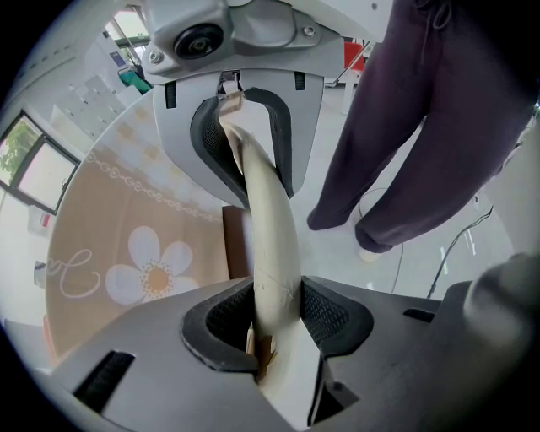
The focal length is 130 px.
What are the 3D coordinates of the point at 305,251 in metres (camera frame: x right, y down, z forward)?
(0.185, 0.214, 0.716)

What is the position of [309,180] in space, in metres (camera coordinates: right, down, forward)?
(0.267, -0.254, 0.910)

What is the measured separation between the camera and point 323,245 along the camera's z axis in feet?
2.324

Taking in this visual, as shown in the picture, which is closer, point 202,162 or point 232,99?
point 202,162

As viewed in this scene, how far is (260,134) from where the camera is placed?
1203 mm

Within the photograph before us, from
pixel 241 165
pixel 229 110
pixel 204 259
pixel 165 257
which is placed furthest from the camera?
pixel 229 110

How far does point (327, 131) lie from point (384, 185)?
75.0 cm

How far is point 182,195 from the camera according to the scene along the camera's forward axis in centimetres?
28.2

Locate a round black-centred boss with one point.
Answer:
(196, 40)

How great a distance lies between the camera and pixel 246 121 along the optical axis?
1356mm

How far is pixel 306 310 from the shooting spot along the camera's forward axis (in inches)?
3.02

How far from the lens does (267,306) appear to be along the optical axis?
0.071 meters

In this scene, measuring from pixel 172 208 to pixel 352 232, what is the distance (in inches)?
33.63

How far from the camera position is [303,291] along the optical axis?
8.6 centimetres

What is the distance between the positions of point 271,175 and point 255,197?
23 mm

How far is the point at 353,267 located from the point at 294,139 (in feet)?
2.549

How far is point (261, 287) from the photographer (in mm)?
75

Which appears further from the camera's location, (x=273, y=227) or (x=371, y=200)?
(x=371, y=200)
